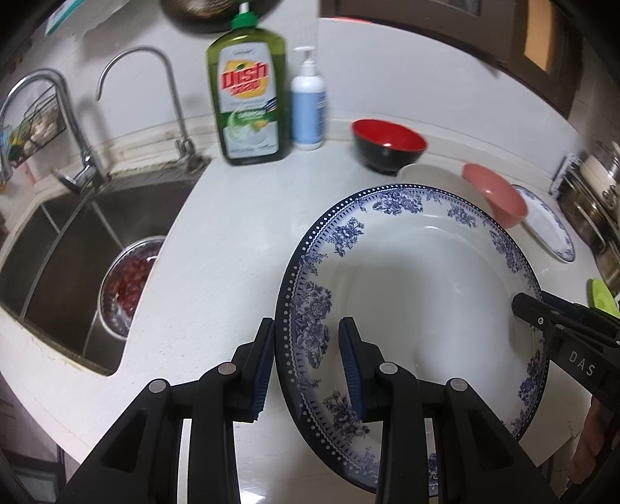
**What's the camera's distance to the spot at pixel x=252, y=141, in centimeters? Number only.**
29.8

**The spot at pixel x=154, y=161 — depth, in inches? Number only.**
14.8

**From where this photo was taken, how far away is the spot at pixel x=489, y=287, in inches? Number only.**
5.8

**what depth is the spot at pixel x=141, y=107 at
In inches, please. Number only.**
12.5

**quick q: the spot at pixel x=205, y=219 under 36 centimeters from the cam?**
Yes.

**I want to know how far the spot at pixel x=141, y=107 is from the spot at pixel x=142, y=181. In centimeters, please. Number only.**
16.7

